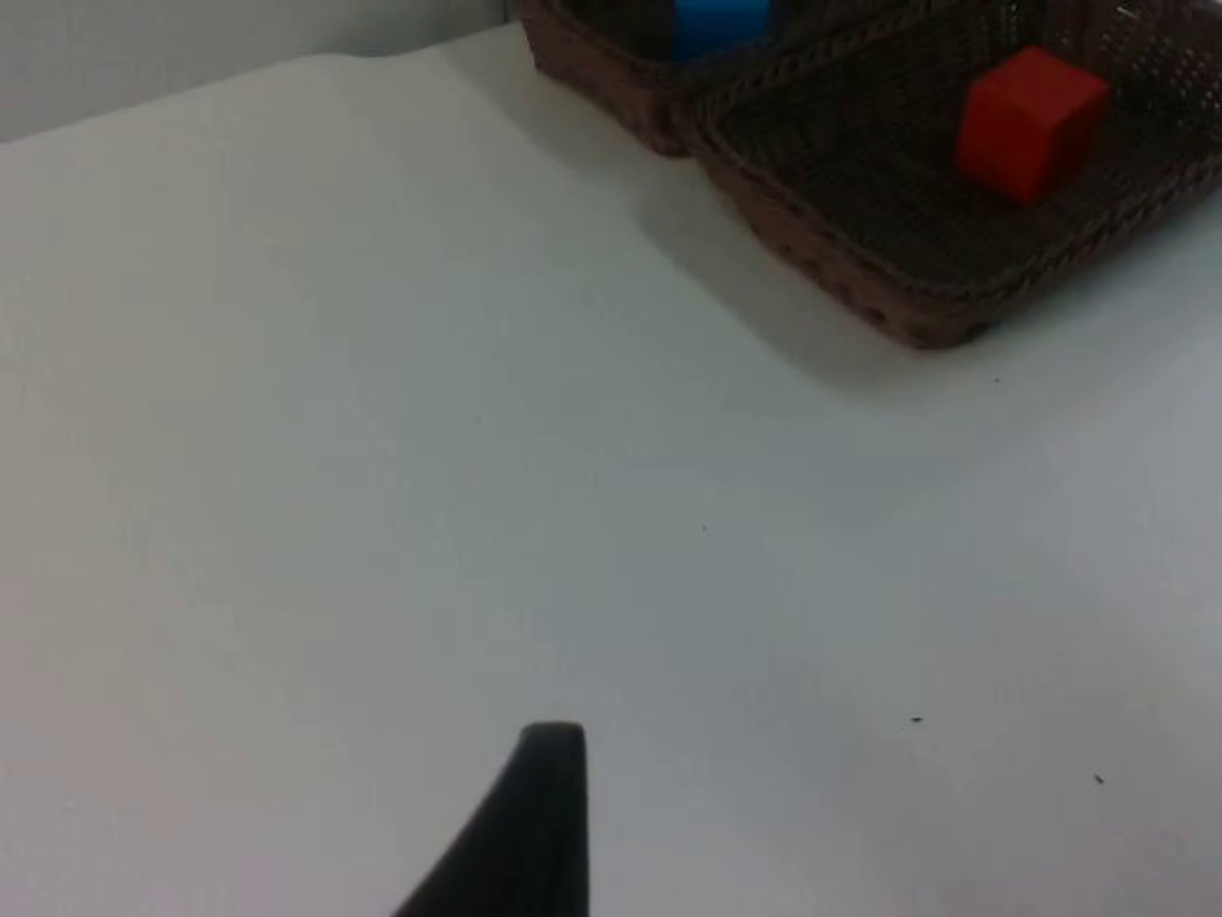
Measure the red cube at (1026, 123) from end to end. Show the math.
True size ≈ 7.0 cm
Opposite edges: (970, 96), (1089, 155)
Apparent size = √((1089 − 970)² + (155 − 96)²) = 133 px
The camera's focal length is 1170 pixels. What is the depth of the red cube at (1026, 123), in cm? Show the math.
Distance from the camera = focal length × true size ÷ apparent size = 1170 × 7.0 ÷ 133 = 61.6 cm
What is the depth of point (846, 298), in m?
0.554
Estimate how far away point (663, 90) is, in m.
0.577
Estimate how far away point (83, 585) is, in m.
0.478
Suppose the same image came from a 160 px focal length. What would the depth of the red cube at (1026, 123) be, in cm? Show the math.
Distance from the camera = focal length × true size ÷ apparent size = 160 × 7.0 ÷ 133 = 8.4 cm
